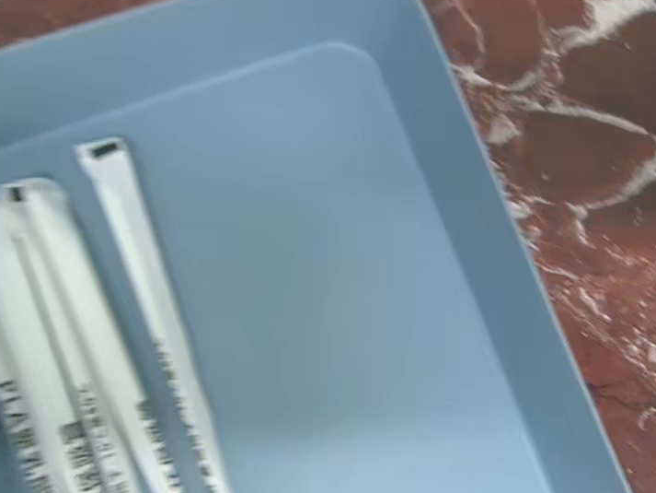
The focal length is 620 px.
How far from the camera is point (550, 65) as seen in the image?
0.256 meters

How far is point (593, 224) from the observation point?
9.57 inches

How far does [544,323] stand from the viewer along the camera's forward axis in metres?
0.193

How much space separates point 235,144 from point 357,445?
111 mm

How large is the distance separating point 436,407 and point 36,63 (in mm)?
170

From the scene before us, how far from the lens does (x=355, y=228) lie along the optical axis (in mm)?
230

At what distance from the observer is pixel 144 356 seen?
211 mm

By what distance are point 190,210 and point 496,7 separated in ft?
0.491

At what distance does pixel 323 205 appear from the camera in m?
0.231

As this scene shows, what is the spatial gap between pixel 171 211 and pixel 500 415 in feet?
0.449

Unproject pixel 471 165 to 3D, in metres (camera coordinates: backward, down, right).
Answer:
(-0.204, -0.025, 0.048)

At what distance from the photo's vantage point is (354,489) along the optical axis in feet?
0.691

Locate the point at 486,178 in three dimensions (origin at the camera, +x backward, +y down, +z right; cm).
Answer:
(-19.9, -2.1, 5.2)

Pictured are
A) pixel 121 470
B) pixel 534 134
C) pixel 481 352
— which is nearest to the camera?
pixel 121 470

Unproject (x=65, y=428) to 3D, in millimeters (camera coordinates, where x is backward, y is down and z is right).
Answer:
(-201, 54, -83)

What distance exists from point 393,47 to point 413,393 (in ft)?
0.391

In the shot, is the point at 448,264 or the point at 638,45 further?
the point at 638,45

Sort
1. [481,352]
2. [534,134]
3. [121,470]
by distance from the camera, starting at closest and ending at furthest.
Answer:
[121,470] < [481,352] < [534,134]

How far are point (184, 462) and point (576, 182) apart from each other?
17.7 cm

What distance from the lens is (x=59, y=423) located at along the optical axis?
20.1cm

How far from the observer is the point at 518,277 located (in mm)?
199

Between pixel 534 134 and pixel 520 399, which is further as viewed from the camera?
pixel 534 134

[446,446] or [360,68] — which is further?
[360,68]
